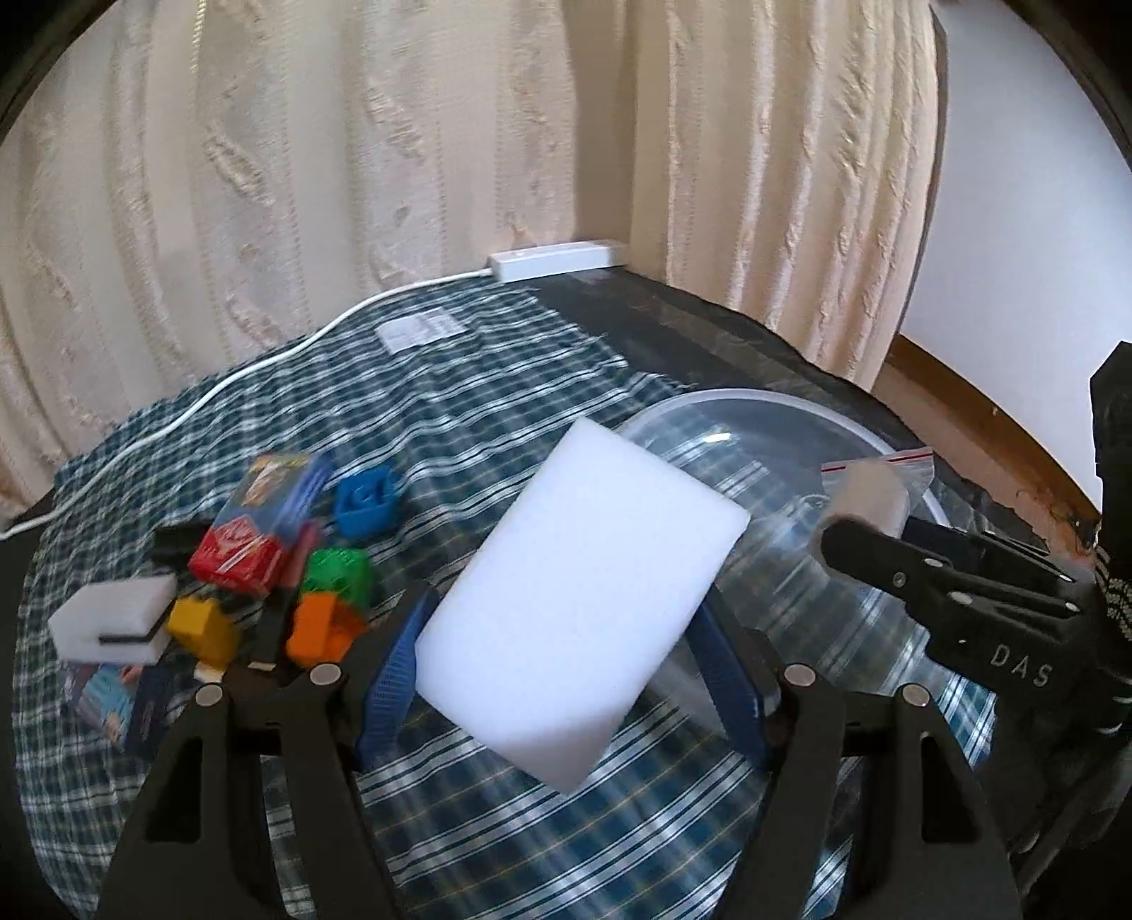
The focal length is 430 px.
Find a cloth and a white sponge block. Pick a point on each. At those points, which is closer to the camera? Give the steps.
Cloth: at (465, 413), depth: about 30.6 cm
White sponge block: at (591, 576), depth: about 9.9 cm
Comparison: 9.9 < 30.6
Closer to the camera: white sponge block
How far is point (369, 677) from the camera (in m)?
0.07
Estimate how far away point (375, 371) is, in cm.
35.4
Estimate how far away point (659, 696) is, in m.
0.17
